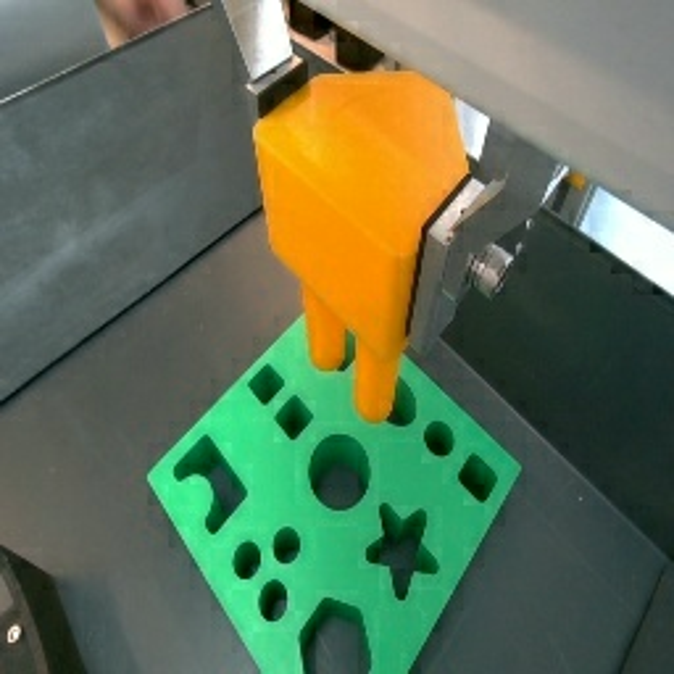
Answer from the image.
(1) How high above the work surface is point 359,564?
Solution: Its height is 50 millimetres.
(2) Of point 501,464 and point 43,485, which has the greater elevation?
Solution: Point 501,464 is higher.
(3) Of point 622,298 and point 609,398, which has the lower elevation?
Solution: It's point 609,398.
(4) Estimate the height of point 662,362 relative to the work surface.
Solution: Its height is 122 millimetres.
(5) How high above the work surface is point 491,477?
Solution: Its height is 43 millimetres.
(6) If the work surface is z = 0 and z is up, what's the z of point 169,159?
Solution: It's 73 millimetres up.
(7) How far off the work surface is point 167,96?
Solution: It's 118 millimetres up.
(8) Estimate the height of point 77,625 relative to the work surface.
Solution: Its height is 0 millimetres.
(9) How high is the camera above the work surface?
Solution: It's 381 millimetres up.
